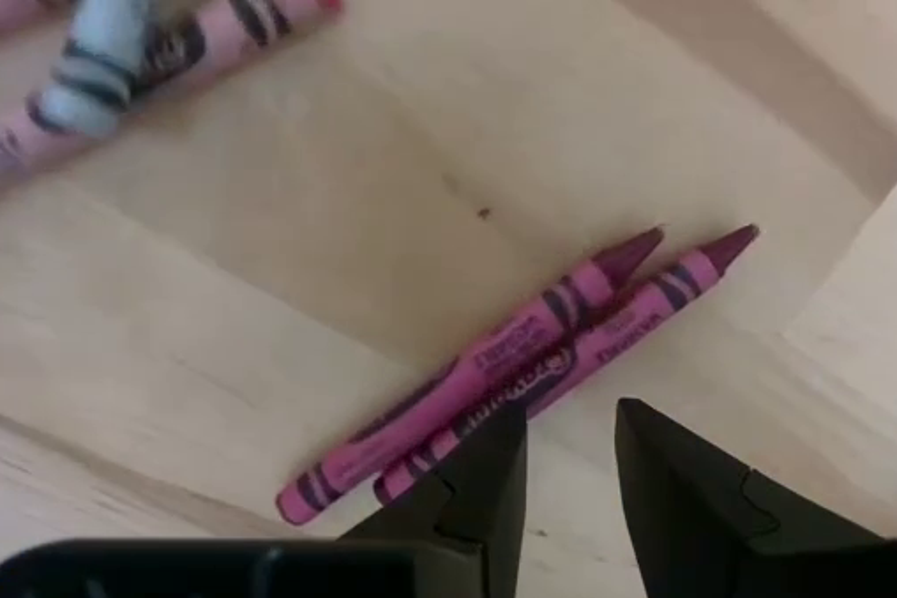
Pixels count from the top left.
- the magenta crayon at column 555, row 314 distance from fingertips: 2 centimeters.
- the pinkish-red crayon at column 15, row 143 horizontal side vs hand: Left.
